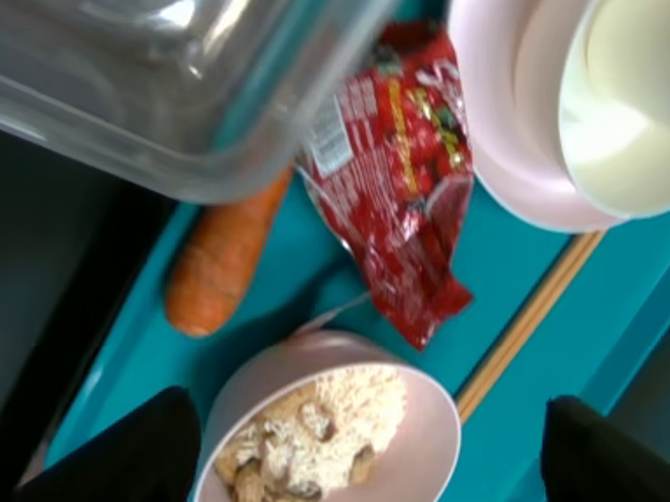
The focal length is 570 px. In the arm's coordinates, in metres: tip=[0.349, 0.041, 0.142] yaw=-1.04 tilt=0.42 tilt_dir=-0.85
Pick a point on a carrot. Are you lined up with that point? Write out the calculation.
Carrot: pixel (217, 263)
Going straight down, the gripper lands at: (220, 172)
Gap right in the picture ≈ -0.007 m
Gap up in the picture ≈ -0.026 m
Picture right, in the arm's axes = (cos(yaw), sin(yaw)) = (cos(-1.04), sin(-1.04)) = (0.506, -0.862)
Picture up, in the arm's axes = (-sin(yaw), cos(yaw)) = (0.862, 0.506)
Move = gap right × picture right + gap up × picture up = -0.007 × (0.506, -0.862) + (-0.026) × (0.862, 0.506) = (-0.026, -0.007) m
Target = tip + move = (0.349, 0.041) + (-0.026, -0.007) = (0.323, 0.034) m
Length of the move = √((-0.026)² + (-0.007)²) = 0.027 m
Lined up (within 0.02 m)? 0.027 ≥ 0.02, so no
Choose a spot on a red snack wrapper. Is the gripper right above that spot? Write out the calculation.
Red snack wrapper: pixel (389, 154)
Going straight down, the gripper lands at: (220, 172)
Gap right in the picture ≈ 0.064 m
Gap up in the picture ≈ 0.004 m
Picture right, in the arm's axes = (cos(yaw), sin(yaw)) = (cos(-1.04), sin(-1.04)) = (0.506, -0.862)
Picture up, in the arm's axes = (-sin(yaw), cos(yaw)) = (0.862, 0.506)
Move = gap right × picture right + gap up × picture up = 0.064 × (0.506, -0.862) + 0.004 × (0.862, 0.506) = (0.036, -0.053) m
Target = tip + move = (0.349, 0.041) + (0.036, -0.053) = (0.385, -0.012) m
Length of the move = √(0.036² + (-0.053)²) = 0.064 m
Lined up (within 0.02 m)? 0.064 ≥ 0.02, so no
